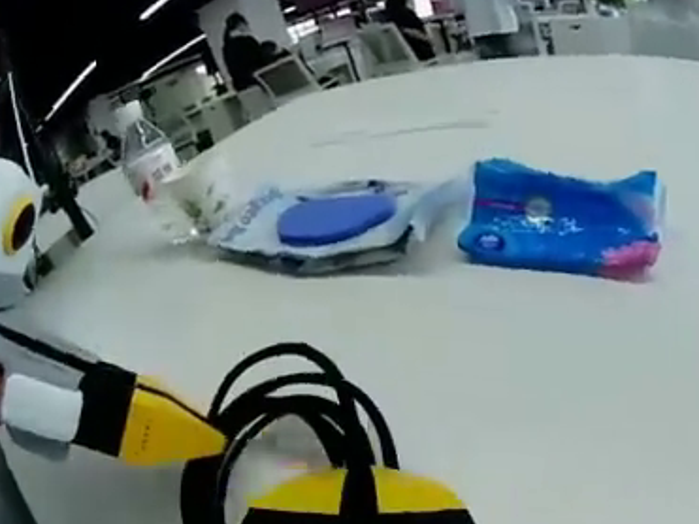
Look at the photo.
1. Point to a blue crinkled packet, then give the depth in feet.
564,219, 0.8 feet
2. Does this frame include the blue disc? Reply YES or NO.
YES
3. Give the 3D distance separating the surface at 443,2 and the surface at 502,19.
approximately 3.2 feet
